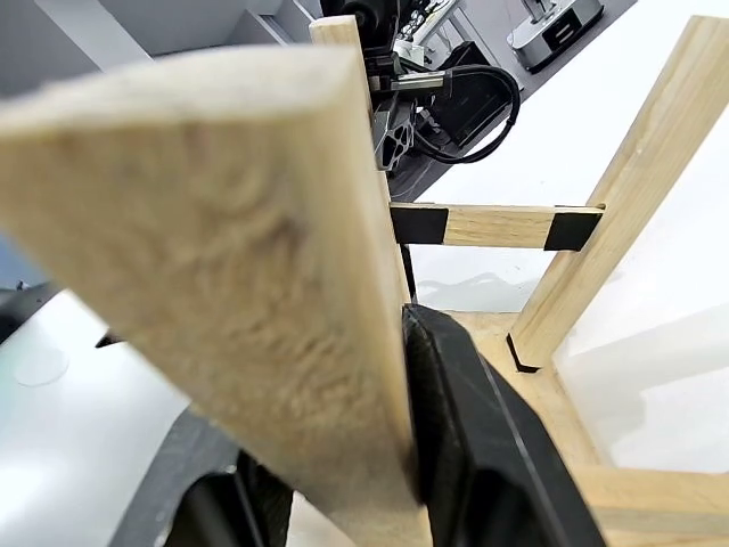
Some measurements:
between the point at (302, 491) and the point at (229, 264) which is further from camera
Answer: The point at (302, 491).
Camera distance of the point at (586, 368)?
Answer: 25.9 cm.
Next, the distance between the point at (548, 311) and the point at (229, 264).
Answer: 24.5 cm.
